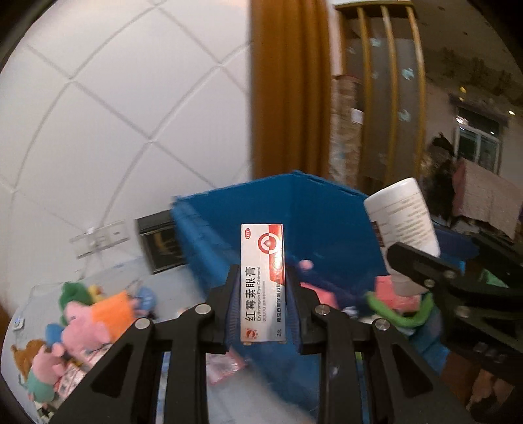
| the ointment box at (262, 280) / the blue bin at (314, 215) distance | 55 cm |
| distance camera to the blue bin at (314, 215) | 63 cm |
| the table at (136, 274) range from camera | 62 cm |
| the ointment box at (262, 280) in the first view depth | 11 cm |
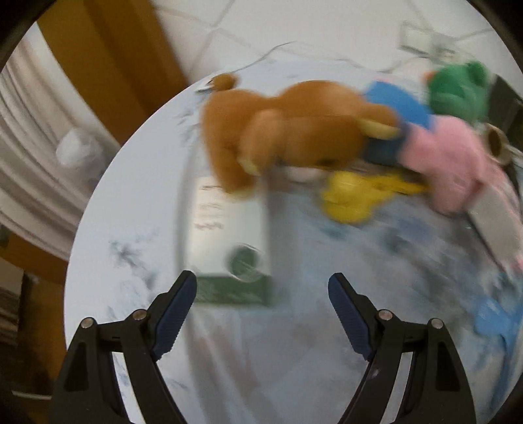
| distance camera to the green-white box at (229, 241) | 18 cm |
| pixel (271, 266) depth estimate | 19 cm |
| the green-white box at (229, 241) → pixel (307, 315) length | 10 cm |
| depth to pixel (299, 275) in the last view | 19 cm |
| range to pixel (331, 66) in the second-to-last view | 84 cm |
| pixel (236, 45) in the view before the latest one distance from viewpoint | 69 cm |
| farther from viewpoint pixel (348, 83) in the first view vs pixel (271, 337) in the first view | pixel (348, 83) in the first view |
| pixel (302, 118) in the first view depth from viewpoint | 91 cm |
